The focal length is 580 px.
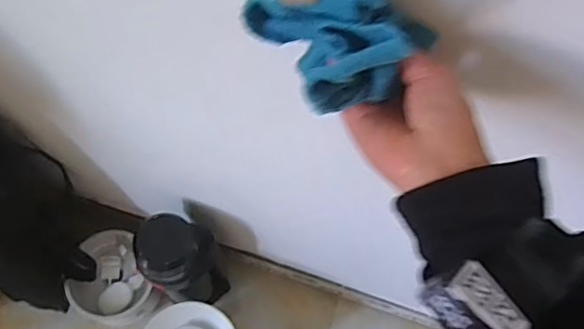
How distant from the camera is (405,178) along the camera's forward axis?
0.329 meters

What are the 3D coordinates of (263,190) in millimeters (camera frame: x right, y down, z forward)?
(-47, 44, 970)

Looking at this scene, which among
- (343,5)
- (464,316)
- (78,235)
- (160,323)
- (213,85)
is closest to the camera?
(464,316)

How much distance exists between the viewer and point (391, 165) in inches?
13.26

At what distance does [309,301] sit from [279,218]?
1.205 ft

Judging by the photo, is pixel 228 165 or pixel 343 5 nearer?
pixel 343 5

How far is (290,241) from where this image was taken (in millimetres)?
1037

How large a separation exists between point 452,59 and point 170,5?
1.692 feet

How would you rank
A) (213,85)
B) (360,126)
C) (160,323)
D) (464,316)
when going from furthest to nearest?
(160,323)
(213,85)
(360,126)
(464,316)

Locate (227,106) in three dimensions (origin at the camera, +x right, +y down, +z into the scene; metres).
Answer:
(-0.100, -0.090, 0.904)

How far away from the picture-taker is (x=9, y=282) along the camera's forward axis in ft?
3.672

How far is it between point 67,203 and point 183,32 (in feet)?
1.550

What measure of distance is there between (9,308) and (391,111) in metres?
1.189

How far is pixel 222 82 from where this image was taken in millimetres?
885

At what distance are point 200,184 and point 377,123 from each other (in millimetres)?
662

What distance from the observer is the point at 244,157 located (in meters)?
0.941

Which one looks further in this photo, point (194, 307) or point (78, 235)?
point (78, 235)

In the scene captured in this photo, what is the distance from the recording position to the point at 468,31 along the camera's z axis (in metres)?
0.380

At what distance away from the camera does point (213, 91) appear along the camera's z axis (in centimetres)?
89.0

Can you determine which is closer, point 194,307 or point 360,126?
point 360,126

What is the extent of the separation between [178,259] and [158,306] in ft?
1.051

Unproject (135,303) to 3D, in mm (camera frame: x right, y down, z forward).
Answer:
(-328, 291, 1223)

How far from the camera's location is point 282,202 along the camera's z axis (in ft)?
3.223
